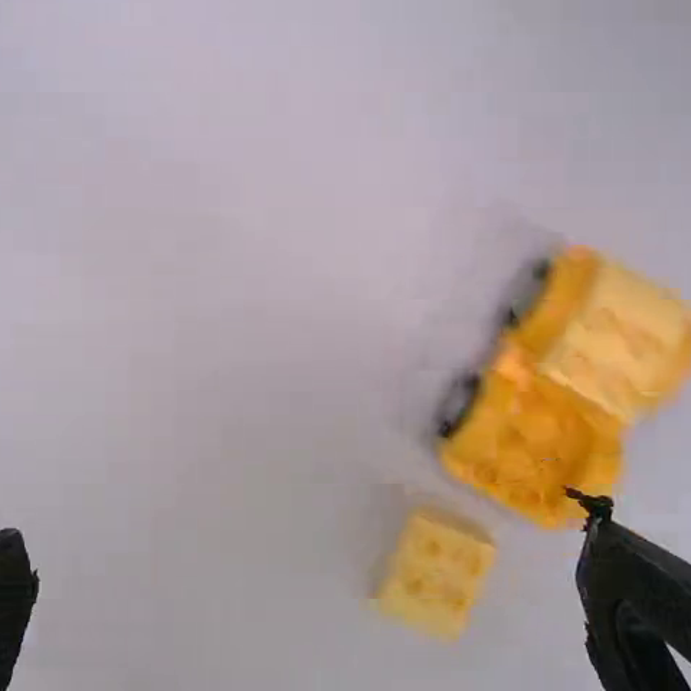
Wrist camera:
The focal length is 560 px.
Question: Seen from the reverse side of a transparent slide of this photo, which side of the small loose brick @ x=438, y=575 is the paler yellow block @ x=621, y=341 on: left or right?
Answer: left

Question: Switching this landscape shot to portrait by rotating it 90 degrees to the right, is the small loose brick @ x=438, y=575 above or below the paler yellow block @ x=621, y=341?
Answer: above

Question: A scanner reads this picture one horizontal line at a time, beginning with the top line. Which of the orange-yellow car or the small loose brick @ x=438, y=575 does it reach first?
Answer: the orange-yellow car

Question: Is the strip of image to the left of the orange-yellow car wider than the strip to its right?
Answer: yes

